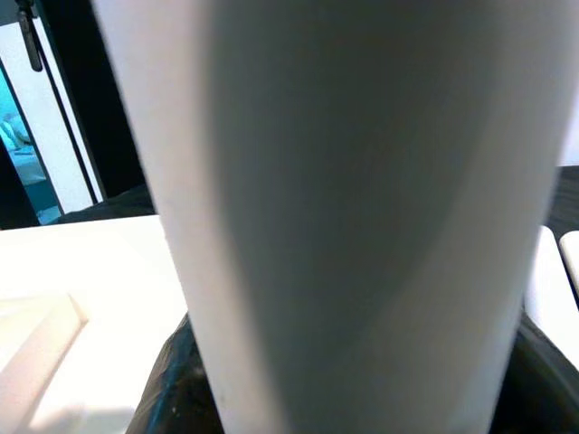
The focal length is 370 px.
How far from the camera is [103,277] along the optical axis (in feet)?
0.847

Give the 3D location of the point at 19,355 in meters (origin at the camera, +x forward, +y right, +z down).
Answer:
(0.203, -0.150, 0.079)

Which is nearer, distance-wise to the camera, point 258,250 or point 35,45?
point 258,250

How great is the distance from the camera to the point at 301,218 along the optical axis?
0.145 feet

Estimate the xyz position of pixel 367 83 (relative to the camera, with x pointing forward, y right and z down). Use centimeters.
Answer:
(3.9, 0.8, -1.4)

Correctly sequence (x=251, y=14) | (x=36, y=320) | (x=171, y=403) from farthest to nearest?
(x=36, y=320), (x=171, y=403), (x=251, y=14)

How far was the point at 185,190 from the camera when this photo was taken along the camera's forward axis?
0.048 meters

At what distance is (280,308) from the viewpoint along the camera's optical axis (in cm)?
5.0

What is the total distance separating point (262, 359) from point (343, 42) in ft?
0.144

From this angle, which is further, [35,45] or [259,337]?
[35,45]

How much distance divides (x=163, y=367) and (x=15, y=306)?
225 mm

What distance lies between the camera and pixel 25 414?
0.180 m

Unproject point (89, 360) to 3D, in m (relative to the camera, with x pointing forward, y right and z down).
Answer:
(0.208, -0.115, 0.084)

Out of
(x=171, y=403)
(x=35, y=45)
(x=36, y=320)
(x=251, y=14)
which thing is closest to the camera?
(x=251, y=14)

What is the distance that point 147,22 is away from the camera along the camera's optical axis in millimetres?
40

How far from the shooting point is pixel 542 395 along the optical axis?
60 mm

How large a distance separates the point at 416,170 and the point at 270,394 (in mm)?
40

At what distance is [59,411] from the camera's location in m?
0.180

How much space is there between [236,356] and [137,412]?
0.021m

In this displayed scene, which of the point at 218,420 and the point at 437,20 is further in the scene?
the point at 218,420

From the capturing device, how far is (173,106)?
0.142ft
